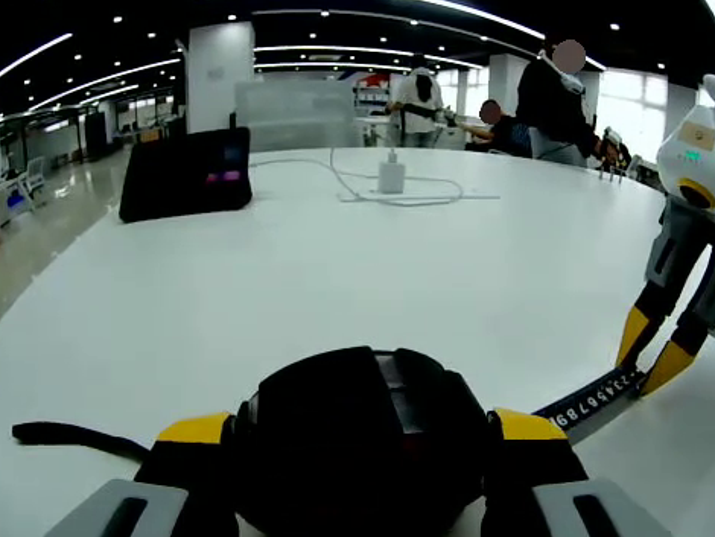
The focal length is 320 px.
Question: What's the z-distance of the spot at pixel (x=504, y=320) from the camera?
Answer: Roughly 244 millimetres.

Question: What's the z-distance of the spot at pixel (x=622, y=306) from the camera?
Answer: Roughly 252 millimetres.

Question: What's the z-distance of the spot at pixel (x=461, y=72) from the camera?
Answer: Roughly 5172 millimetres.

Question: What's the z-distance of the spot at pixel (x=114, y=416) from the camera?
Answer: Roughly 144 millimetres.

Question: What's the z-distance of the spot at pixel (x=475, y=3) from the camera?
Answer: Roughly 3033 millimetres.

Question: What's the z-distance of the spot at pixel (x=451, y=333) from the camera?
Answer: Roughly 231 millimetres.

